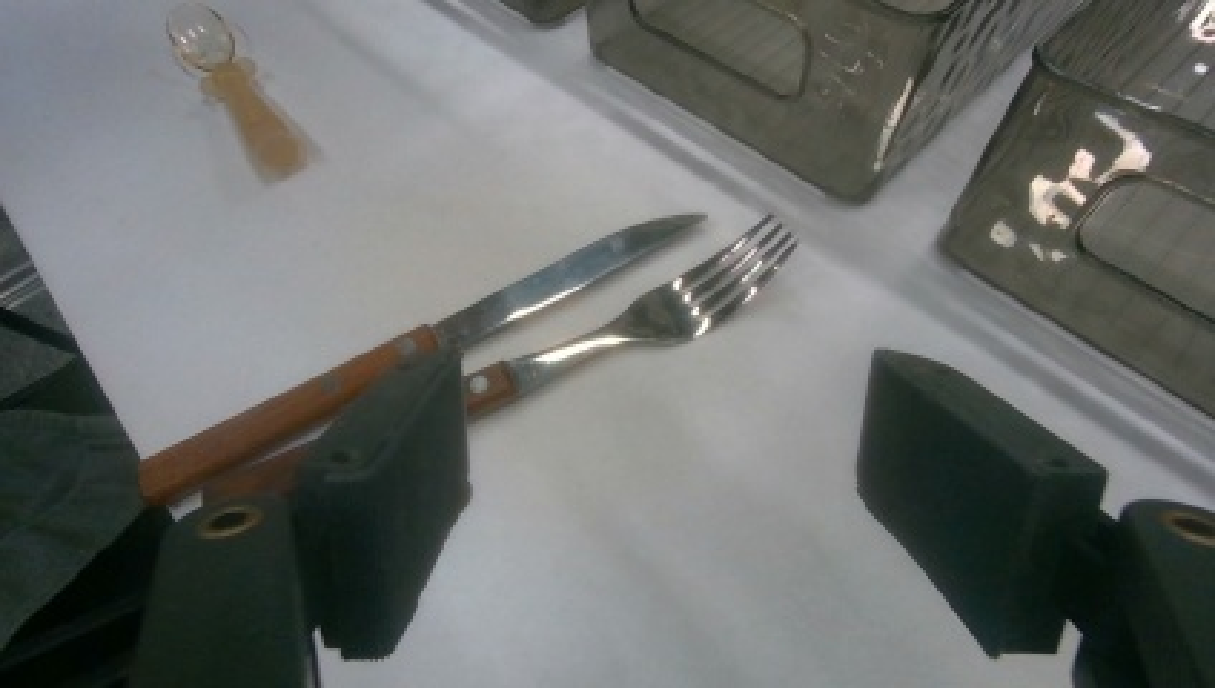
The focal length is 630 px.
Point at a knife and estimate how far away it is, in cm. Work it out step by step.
Position in the image: (176, 471)
Edge pixels: (140, 489), (686, 216)
Span in pixels = sqrt((686 - 140)^2 + (489 - 216)^2) = 610 px
True span ≈ 20.0 cm
Depth = focal length * true span / span in pixels = 630 * 20.0 / 610 = 20.7 cm
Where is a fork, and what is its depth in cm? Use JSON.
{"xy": [689, 305], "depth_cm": 21.7}
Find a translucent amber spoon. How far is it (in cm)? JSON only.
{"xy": [199, 35], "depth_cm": 32.5}
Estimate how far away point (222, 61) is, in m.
0.31
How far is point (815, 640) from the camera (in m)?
0.16
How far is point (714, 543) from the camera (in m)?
0.18
